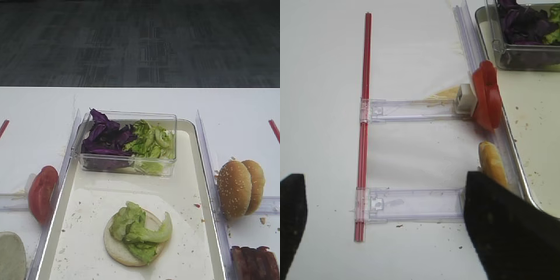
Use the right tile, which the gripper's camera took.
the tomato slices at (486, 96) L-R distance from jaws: 12.4 centimeters right
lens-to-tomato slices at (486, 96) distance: 34.3 centimeters
